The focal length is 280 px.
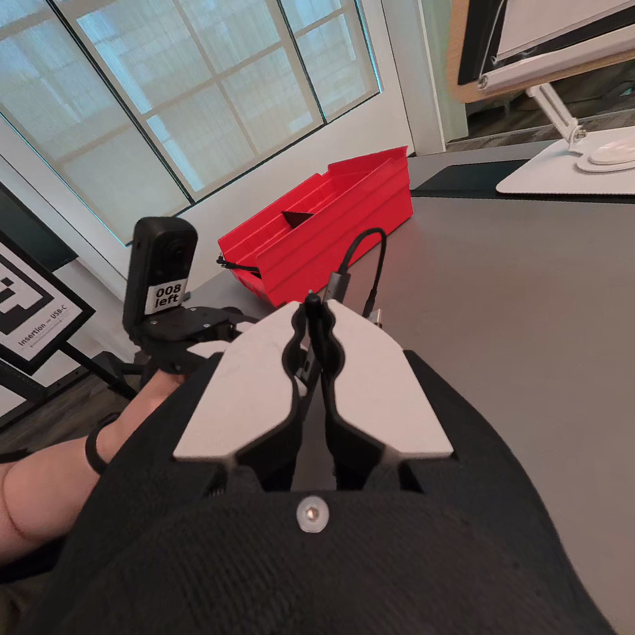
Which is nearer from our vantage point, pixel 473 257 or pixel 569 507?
pixel 569 507

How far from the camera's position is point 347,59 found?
2727 mm

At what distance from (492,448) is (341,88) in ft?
11.743

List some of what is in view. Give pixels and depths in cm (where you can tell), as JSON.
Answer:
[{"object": "framed black-and-white marker board", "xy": [18, 297], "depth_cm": 66.2}, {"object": "red parts bin", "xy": [330, 222], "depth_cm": 37.9}, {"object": "large gridded window", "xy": [186, 82]}, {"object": "grey tabletop", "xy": [506, 294], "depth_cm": 26.4}]

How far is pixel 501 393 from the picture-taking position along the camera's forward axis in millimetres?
200

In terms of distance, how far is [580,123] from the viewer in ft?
6.849

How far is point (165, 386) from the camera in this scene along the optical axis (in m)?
0.235

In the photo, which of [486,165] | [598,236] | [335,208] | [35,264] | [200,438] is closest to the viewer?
[200,438]

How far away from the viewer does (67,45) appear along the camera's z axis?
1948 mm

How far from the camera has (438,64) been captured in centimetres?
280.5

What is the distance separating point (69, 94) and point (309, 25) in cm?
204.4

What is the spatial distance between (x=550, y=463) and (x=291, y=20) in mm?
3519

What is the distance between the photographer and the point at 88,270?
2212mm

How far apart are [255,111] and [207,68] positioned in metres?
0.454

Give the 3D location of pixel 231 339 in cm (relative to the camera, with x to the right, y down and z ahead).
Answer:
(-7.8, 2.0, 25.4)

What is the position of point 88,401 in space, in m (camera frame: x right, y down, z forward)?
(-1.793, 0.661, 2.163)

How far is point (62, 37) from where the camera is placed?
75.91 inches
